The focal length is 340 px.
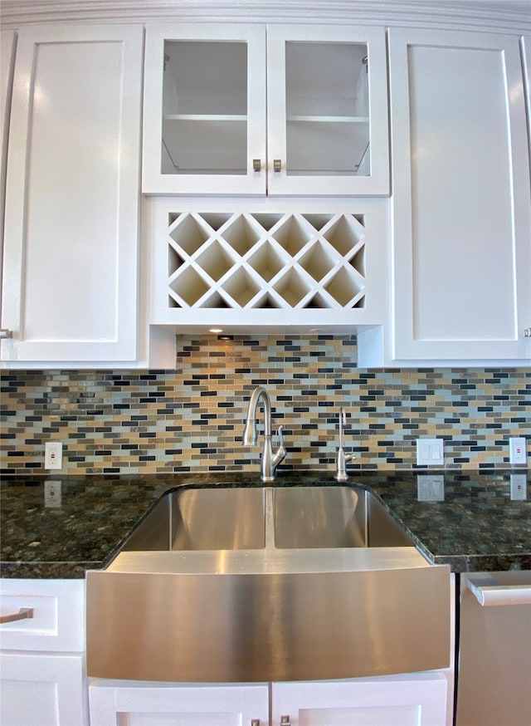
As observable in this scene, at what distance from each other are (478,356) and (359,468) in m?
0.60

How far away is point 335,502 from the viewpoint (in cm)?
121

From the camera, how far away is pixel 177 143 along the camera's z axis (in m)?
1.10

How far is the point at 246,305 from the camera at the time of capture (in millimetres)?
1131

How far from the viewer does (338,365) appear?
53.2 inches

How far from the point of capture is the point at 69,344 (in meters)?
1.02

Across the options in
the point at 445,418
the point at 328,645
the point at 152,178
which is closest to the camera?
the point at 328,645

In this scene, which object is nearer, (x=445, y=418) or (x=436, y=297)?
(x=436, y=297)

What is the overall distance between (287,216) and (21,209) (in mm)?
802

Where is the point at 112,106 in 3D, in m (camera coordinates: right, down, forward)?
(-0.47, -0.78, 1.03)

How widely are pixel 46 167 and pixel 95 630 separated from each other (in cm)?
123

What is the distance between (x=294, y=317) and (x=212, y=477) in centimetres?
69

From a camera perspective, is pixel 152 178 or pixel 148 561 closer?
pixel 148 561

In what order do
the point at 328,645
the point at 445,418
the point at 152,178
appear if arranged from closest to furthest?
1. the point at 328,645
2. the point at 152,178
3. the point at 445,418

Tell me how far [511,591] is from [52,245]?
1431 mm

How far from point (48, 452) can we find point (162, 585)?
90 centimetres

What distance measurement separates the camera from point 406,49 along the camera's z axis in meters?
1.05

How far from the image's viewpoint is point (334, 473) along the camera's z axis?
1.31m

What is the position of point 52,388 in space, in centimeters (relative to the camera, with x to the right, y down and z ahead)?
(-83, 10, 132)

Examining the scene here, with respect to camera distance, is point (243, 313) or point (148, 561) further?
point (243, 313)

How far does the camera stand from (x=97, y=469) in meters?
1.31

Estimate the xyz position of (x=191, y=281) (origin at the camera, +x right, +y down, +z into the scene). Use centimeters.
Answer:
(-25, -27, 113)

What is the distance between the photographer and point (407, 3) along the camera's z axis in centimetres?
104
